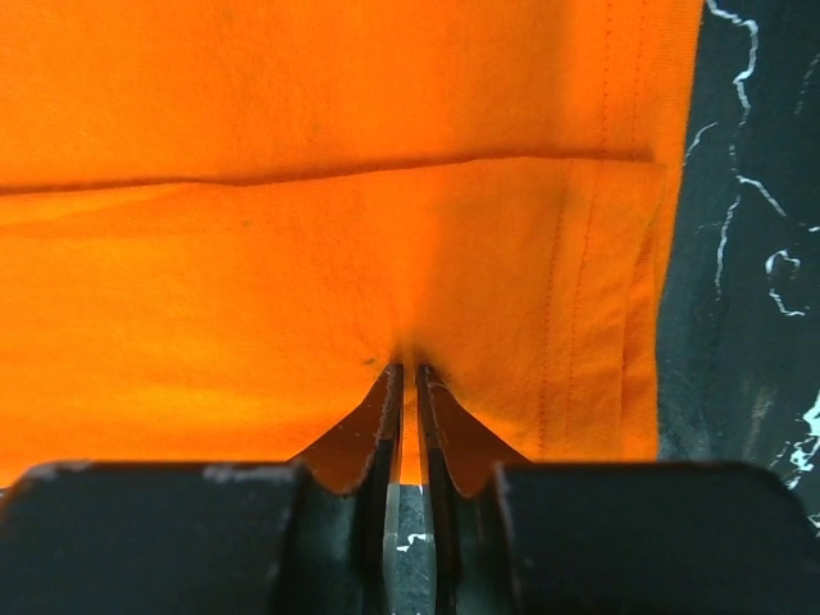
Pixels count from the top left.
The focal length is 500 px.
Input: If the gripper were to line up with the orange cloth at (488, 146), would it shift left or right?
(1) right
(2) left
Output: 1
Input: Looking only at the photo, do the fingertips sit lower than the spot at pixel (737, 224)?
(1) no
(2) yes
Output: 2
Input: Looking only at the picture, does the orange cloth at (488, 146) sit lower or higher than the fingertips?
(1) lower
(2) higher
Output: 2
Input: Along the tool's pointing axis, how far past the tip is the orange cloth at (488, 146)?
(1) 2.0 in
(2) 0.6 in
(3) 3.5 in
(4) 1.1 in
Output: 4
